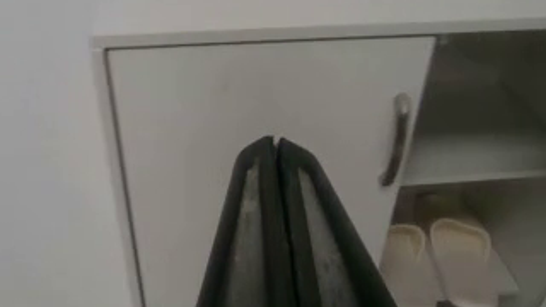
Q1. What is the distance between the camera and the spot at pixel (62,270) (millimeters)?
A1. 937 mm

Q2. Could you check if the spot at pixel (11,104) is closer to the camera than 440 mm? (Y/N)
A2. N

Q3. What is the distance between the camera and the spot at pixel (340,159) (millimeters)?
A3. 497 mm

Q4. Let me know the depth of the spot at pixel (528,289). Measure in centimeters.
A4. 77.7 cm

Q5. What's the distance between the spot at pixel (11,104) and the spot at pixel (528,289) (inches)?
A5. 29.1 in

